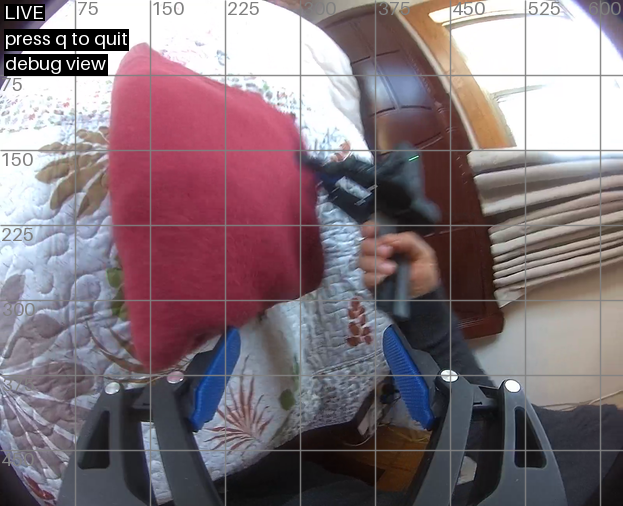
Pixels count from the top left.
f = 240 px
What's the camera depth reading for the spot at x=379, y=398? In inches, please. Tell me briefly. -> 43.0 in or so.
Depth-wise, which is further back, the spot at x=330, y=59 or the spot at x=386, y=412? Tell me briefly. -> The spot at x=386, y=412 is deeper.
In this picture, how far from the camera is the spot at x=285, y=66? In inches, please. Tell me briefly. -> Close to 22.2 in.
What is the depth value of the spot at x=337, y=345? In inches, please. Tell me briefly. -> That's 17.2 in.
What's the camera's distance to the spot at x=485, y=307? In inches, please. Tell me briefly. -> Roughly 30.9 in.
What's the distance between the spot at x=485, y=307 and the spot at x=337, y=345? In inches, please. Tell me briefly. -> I'd say 29.5 in.
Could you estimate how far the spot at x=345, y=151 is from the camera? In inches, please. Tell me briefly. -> It's about 17.0 in away.
